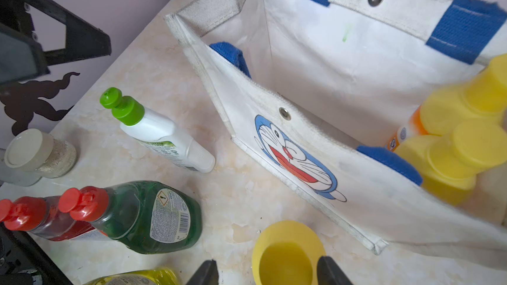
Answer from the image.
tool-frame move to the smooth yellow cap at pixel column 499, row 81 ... 145 millimetres to the right, 72 millimetres up, 70 millimetres forward
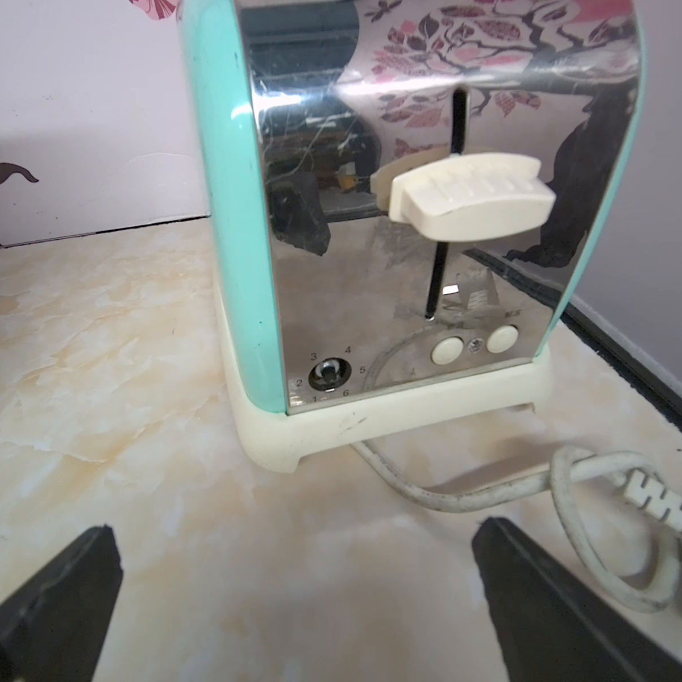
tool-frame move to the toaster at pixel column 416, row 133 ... 39 millimetres to the right, 85 millimetres up, 82 millimetres forward
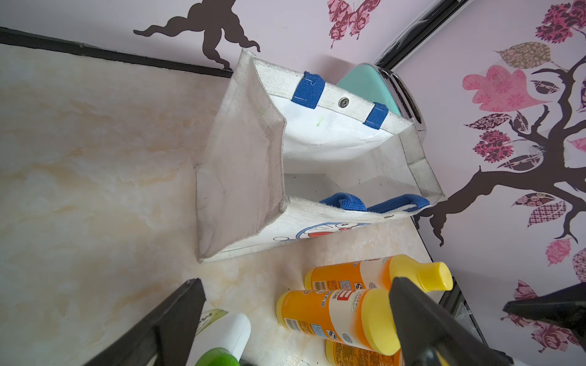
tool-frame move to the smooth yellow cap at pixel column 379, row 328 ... 81 millimetres to the right, 125 millimetres down, 51 millimetres forward
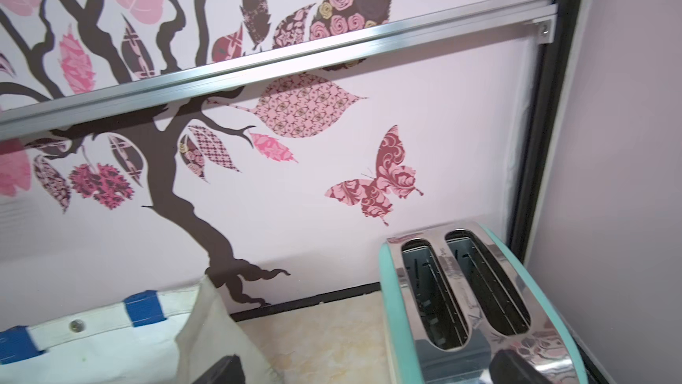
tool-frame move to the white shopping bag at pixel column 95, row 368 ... 338 millimetres to the left, 214 millimetres down, 149 millimetres forward
